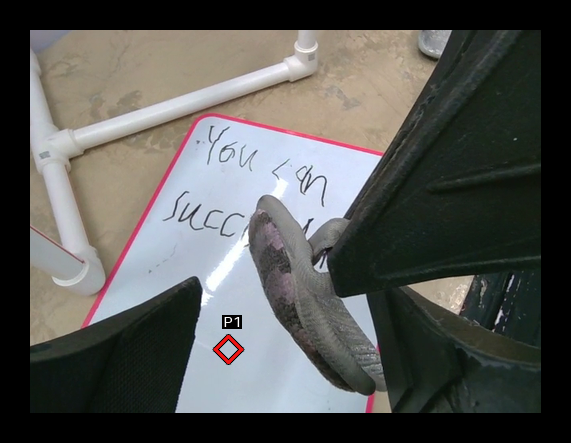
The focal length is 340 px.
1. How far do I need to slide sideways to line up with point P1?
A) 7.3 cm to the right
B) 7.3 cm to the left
B)
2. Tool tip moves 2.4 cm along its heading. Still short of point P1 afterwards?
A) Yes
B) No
A)
